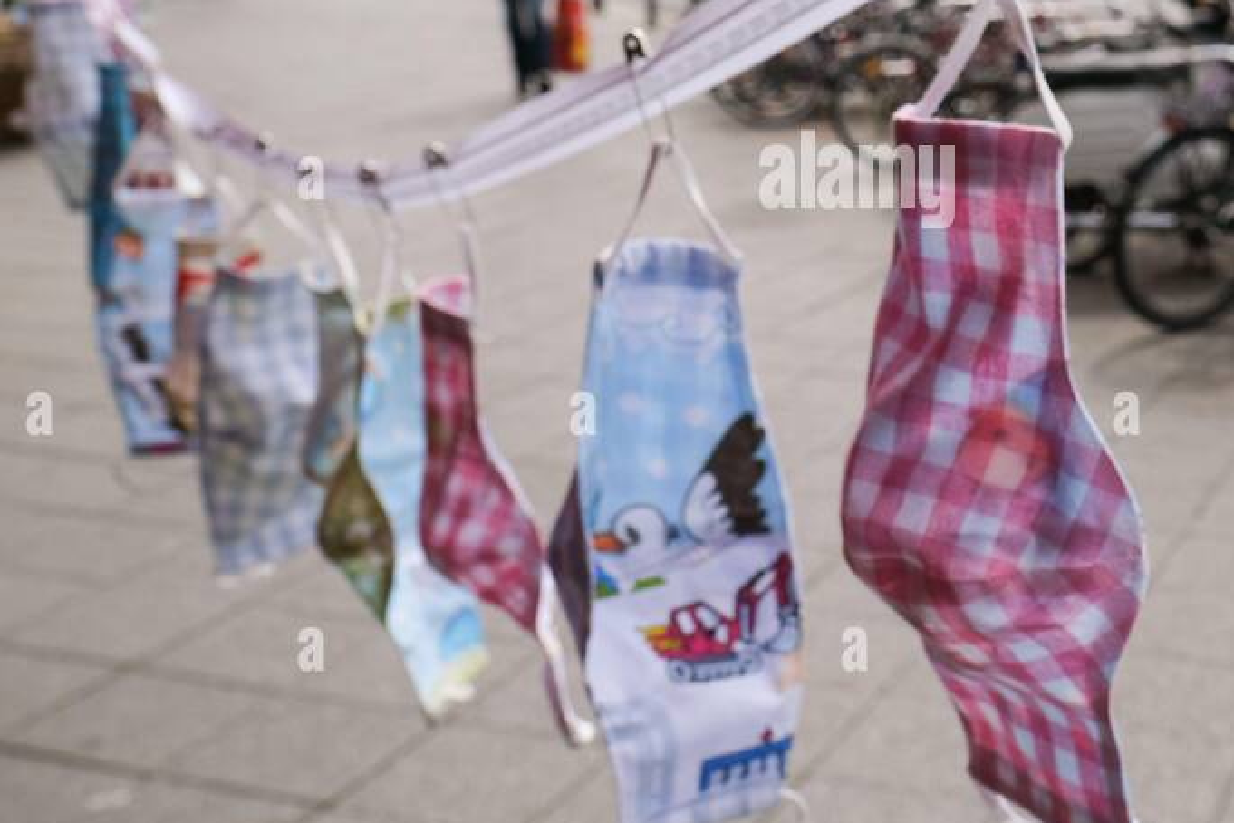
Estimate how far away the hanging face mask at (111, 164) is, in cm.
287.3
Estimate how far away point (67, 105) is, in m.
3.124
